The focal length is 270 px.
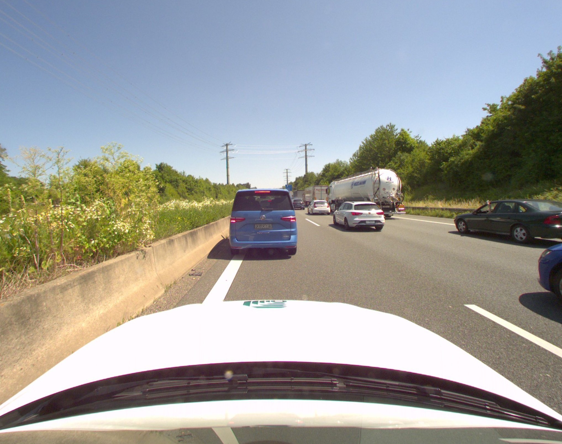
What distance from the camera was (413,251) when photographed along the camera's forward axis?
808 centimetres

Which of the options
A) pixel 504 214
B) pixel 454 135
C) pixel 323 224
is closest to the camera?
pixel 504 214

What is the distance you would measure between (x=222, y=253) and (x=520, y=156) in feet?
99.7

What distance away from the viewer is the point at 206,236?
26.4 feet

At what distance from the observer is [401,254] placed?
7737mm

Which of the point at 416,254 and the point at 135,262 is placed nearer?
the point at 135,262

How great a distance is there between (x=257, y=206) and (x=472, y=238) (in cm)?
855

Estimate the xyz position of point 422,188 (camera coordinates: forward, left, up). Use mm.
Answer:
(38194, -19180, 4637)

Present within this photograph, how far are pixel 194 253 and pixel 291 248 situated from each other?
260 cm

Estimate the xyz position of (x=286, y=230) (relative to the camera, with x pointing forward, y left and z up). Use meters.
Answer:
(7.13, -0.11, -0.20)

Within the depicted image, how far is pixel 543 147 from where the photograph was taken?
70.1ft

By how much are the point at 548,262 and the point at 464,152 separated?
1144 inches

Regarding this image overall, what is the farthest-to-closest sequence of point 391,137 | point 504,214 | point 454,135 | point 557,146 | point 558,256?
point 391,137 > point 454,135 > point 557,146 > point 504,214 > point 558,256

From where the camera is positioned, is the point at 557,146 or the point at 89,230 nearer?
the point at 89,230

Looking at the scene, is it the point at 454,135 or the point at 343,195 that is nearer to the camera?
the point at 343,195

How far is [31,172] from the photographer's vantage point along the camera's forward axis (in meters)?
2.78

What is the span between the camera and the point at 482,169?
1051 inches

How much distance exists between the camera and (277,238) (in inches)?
281

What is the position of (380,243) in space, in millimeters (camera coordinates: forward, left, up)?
(9464, -3319, -696)

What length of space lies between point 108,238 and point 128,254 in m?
0.36

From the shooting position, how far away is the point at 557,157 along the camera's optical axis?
2061 cm

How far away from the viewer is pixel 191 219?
280 inches

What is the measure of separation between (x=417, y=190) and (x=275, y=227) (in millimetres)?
37496
